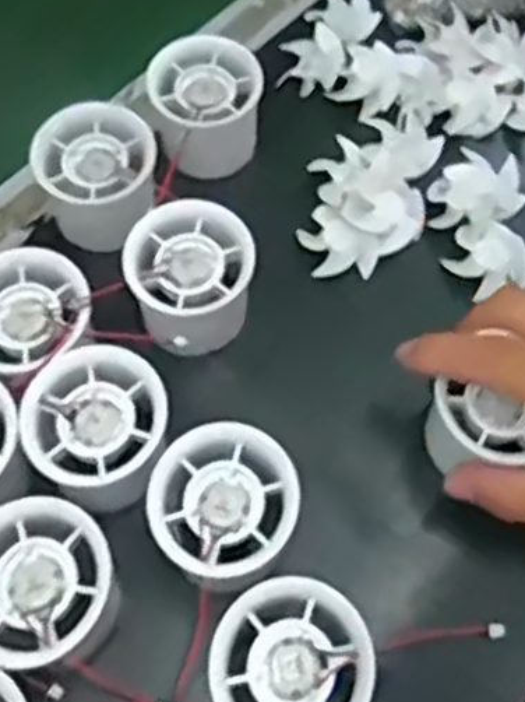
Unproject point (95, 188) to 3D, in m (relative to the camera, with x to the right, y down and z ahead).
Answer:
(-0.078, -0.077, 0.431)

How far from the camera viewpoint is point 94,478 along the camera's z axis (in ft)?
1.24

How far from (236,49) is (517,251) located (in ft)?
0.57

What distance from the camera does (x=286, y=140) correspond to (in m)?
0.49

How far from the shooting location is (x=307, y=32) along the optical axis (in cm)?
50.4

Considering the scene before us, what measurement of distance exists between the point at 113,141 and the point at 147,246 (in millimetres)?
62

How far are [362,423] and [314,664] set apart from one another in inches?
5.43

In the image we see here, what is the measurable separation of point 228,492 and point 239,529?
0.047ft

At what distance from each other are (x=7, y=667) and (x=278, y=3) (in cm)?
38.6

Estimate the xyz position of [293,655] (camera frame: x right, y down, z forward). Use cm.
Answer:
(1.2, 10.7, 35.5)

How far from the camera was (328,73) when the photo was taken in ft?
1.61

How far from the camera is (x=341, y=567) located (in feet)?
1.34

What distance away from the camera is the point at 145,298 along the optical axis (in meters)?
0.41

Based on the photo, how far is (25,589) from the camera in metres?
0.36

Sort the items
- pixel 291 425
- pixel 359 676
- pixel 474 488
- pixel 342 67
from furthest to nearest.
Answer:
pixel 342 67 → pixel 291 425 → pixel 474 488 → pixel 359 676

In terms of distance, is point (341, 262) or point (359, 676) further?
point (341, 262)

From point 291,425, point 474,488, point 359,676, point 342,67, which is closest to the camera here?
point 359,676

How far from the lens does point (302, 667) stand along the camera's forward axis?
353 mm

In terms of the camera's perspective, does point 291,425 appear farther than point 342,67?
No

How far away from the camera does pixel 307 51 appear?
1.638ft

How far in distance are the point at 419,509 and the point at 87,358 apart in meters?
0.17

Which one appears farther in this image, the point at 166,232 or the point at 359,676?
the point at 166,232

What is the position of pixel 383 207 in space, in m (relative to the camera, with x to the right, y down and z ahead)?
(0.060, -0.072, 0.455)
